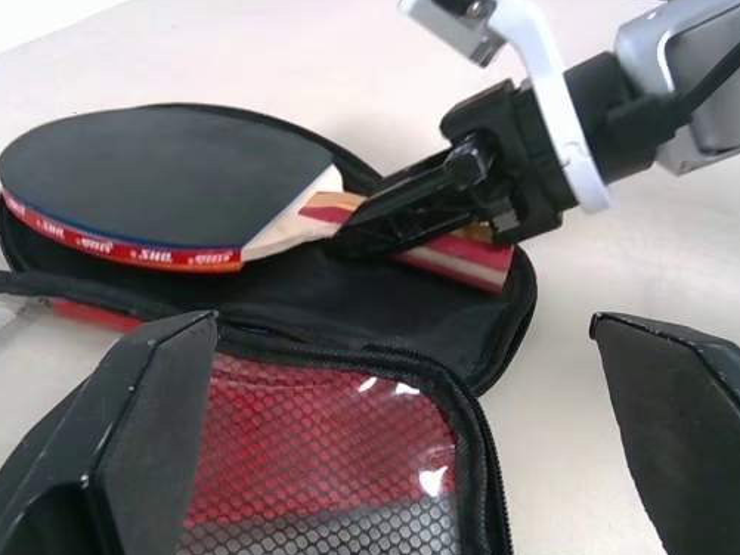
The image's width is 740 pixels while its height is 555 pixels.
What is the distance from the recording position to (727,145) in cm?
19.7

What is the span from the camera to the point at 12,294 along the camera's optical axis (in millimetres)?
240

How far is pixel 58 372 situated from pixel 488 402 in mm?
167

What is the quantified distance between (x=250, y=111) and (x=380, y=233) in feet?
0.494

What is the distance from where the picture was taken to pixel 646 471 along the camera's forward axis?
86 millimetres

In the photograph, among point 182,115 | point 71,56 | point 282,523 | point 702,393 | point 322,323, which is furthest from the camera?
point 71,56

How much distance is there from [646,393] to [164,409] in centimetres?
6.9

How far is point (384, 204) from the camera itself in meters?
0.249

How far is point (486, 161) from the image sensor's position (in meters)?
0.214

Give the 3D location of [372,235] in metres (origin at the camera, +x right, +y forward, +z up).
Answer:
(0.001, 0.257, 0.018)

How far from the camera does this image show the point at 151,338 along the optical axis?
0.079 meters

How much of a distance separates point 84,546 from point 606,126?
198mm

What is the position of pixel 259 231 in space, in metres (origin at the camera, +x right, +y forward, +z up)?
(-0.048, 0.254, 0.020)

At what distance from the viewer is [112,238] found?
0.237 m

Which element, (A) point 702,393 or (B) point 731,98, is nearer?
(A) point 702,393

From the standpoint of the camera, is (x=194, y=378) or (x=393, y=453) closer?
(x=194, y=378)

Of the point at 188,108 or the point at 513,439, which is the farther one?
the point at 188,108

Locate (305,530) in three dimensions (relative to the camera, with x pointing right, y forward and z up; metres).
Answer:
(-0.020, 0.176, -0.078)

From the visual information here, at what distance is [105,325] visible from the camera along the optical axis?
0.236 m

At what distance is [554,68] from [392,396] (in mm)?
128

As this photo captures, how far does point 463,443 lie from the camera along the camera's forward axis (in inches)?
8.03

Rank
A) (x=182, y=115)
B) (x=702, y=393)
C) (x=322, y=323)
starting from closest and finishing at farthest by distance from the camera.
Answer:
1. (x=702, y=393)
2. (x=322, y=323)
3. (x=182, y=115)

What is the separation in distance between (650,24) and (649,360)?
0.503ft
